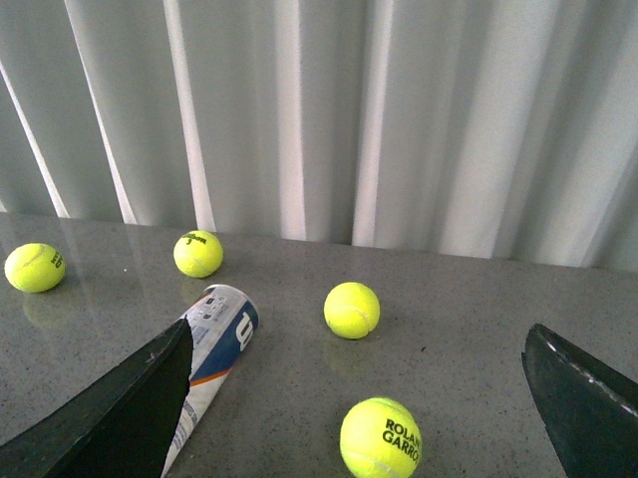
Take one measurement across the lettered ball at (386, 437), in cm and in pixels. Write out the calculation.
Real span ≈ 6.6 cm
Endpoints: (340, 437), (422, 437)
Span in pixels = 422 - 340 = 82 px
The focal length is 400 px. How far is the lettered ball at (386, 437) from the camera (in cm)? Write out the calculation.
Distance = focal length × real span / span in pixels = 400 × 6.6 / 82 = 32.2 cm
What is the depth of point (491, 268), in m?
0.64
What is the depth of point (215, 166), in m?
0.64
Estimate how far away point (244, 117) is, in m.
0.62
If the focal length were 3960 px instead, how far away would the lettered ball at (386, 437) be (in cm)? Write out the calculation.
Distance = focal length × real span / span in pixels = 3960 × 6.6 / 82 = 318.7 cm
